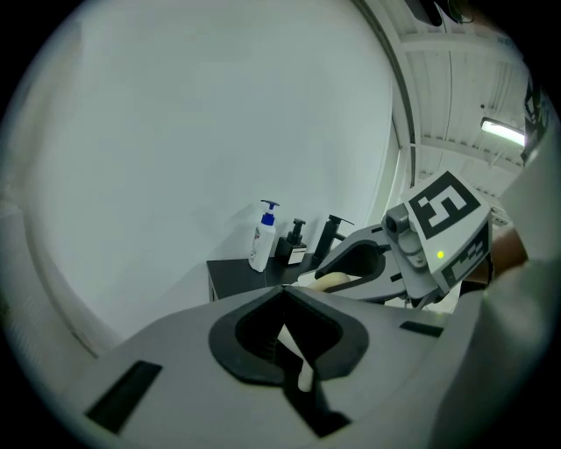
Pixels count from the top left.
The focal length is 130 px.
So how far away from us is pixel (371, 247) in this picture? (Unit: centimeters) Number only. 14.5
Distance of the counter at (236, 277) relative to the black dispenser at (297, 241)? (Unit: centimeters) Number only. 20.4
distance from camera to the soap at (333, 281)? (Unit: centimeters) Number only. 15.4
